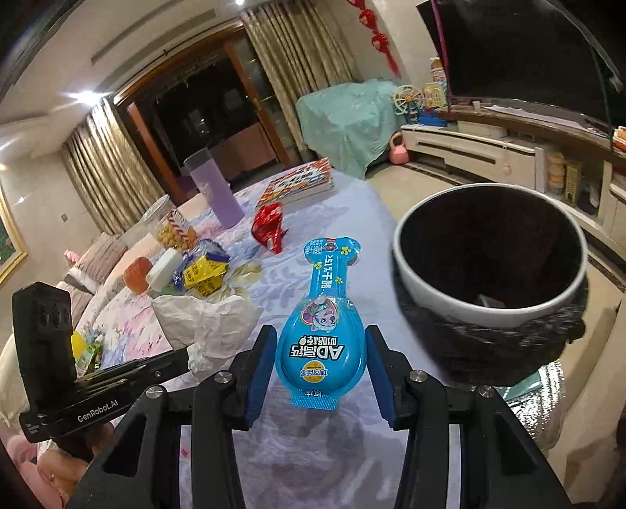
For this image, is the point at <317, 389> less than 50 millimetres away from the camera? No
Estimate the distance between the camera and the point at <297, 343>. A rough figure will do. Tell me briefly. It's roughly 106 millimetres from the lens.
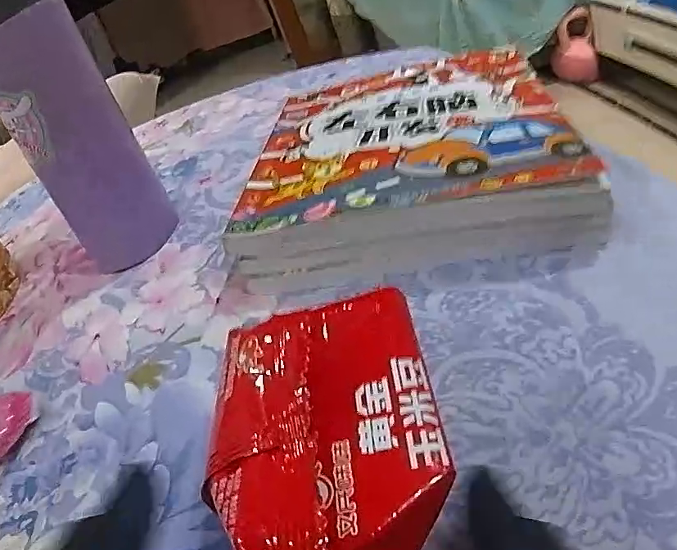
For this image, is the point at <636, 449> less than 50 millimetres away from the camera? No
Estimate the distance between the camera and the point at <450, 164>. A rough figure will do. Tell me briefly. It's roughly 208 millimetres from the lens.
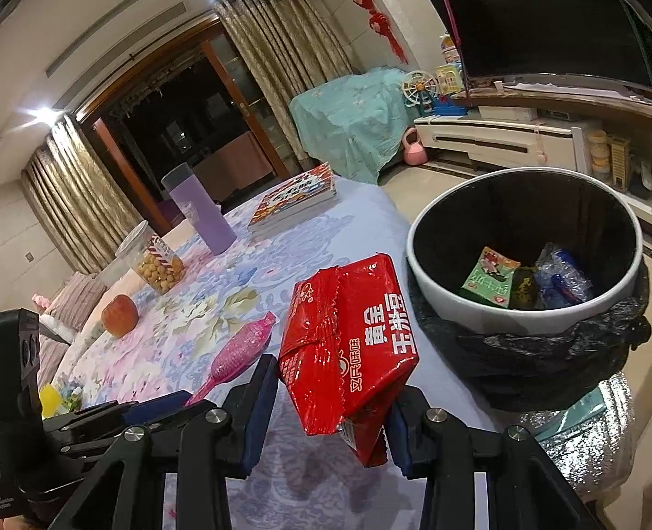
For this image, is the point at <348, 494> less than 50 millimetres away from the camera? No
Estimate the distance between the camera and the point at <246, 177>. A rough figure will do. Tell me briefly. It's roughly 3662 millimetres from the lens.
